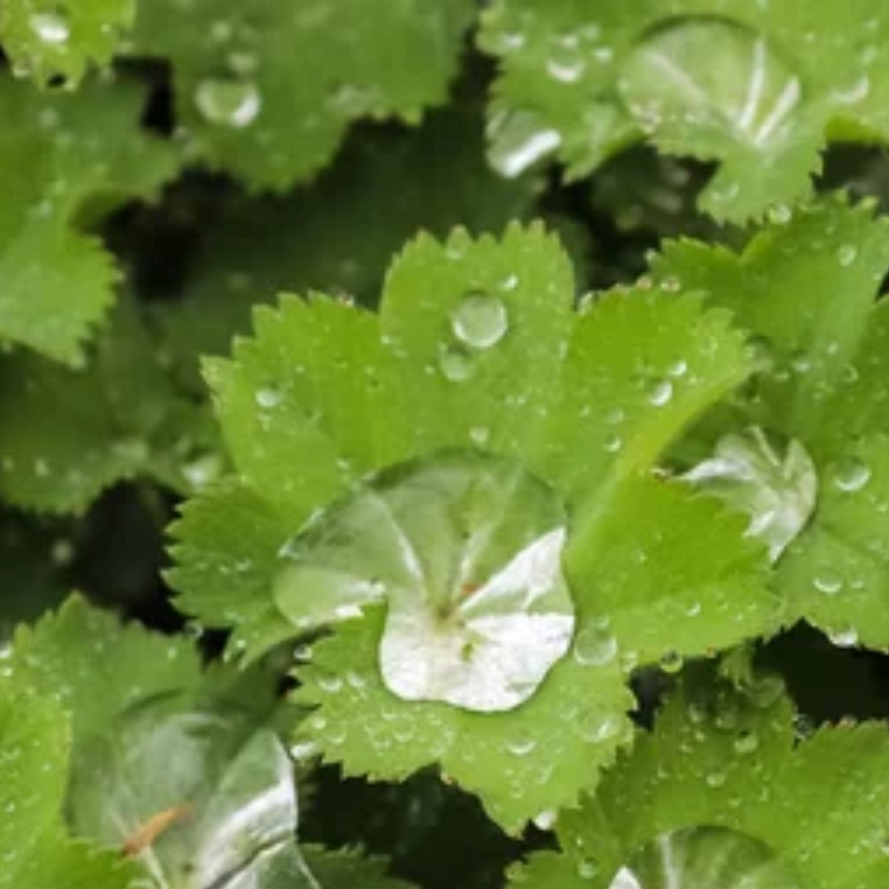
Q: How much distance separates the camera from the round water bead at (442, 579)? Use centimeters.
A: 15.4 centimeters
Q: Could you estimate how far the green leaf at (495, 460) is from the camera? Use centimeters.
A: 15.7 centimeters
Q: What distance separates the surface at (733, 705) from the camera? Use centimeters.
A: 15.3 centimeters
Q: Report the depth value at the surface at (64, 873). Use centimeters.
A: 14.7 centimeters
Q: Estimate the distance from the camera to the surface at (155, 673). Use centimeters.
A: 16.2 centimeters
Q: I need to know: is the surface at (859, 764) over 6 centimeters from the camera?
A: yes
